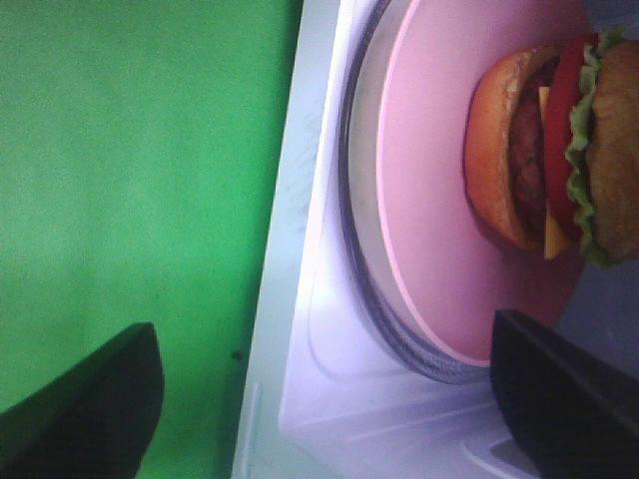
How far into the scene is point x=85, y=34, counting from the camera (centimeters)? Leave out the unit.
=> 19.1
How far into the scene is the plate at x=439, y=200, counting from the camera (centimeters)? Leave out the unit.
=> 24.7
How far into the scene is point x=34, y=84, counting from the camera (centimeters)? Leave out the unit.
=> 18.2
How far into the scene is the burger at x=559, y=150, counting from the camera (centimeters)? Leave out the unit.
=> 21.4
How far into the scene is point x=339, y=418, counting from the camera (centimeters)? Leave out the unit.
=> 22.3
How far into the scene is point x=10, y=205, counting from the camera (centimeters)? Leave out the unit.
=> 18.1
